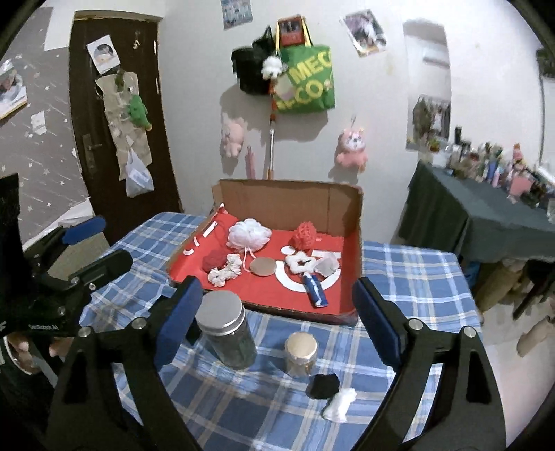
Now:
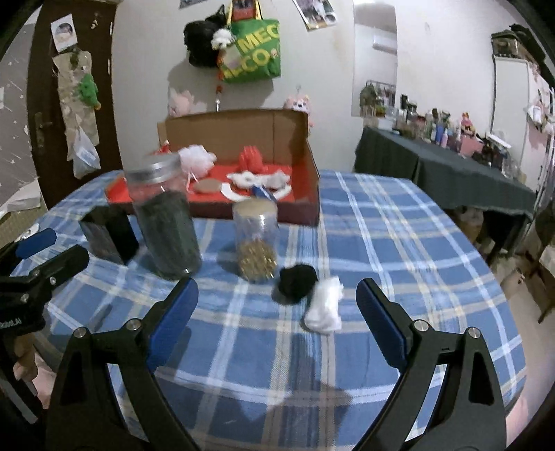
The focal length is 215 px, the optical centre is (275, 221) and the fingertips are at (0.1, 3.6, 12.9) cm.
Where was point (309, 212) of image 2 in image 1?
[349, 319]
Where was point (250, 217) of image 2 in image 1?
[298, 357]
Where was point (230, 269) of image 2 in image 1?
[278, 365]
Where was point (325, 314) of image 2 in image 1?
[336, 415]
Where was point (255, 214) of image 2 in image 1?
[301, 355]
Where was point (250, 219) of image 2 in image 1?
[297, 357]
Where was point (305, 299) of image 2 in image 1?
[327, 400]
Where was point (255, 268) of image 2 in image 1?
[297, 373]
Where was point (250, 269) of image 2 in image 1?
[293, 371]
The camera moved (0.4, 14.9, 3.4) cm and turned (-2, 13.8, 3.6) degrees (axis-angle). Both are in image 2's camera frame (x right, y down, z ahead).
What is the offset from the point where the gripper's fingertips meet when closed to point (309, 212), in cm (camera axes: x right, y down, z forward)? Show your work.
Match in image 1: (349, 319)
Lens distortion: too large to triangulate
Depth ≈ 28.3 cm
Right of the camera = (x - centre x) * depth / focal length = (309 - 275) * 28.3 / 215 = 4.5 cm
Down from the camera = (y - centre y) * depth / focal length = (212 - 221) * 28.3 / 215 = -1.2 cm
Offset = (right, down, depth) - fingertips = (4.5, -1.2, 28.3) - (0.1, 3.6, 12.9) = (4.4, -4.8, 15.4) cm
Between the fingers? no
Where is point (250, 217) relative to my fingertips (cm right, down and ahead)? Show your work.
Match in image 1: (298, 357)
Lens distortion: too large to triangulate
Depth ≈ 18.0 cm
Right of the camera = (x - centre x) * depth / focal length = (250 - 275) * 18.0 / 215 = -2.1 cm
Down from the camera = (y - centre y) * depth / focal length = (217 - 221) * 18.0 / 215 = -0.3 cm
Offset = (right, down, depth) - fingertips = (-2.1, -0.3, 18.0) - (0.1, 3.6, 12.9) = (-2.2, -3.9, 5.1) cm
Between the fingers? no
